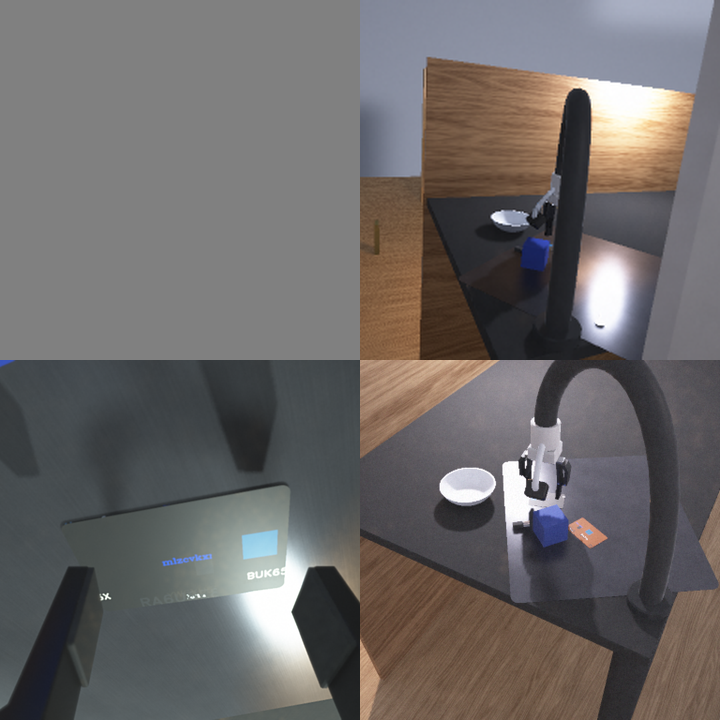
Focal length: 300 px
The card near (186, 549) has a depth from the camera of 12.3 cm.
The camera depth at pixel (13, 628) is 15.4 cm.
Pixel (246, 701) and pixel (96, 376) differ in depth, and the closer of them is pixel (96, 376).
Measured from the camera, pixel (6, 366) is 8.0 cm away.
distance from the card near (186, 549) to pixel (235, 362) is roughly 6.7 cm
distance from pixel (13, 628) to pixel (96, 376) is roughly 13.3 cm
With pixel (235, 362) set to zero depth, pixel (175, 537) sits at 3.6 cm.
In camera coordinates, pixel (173, 494) has a depth of 10.8 cm.
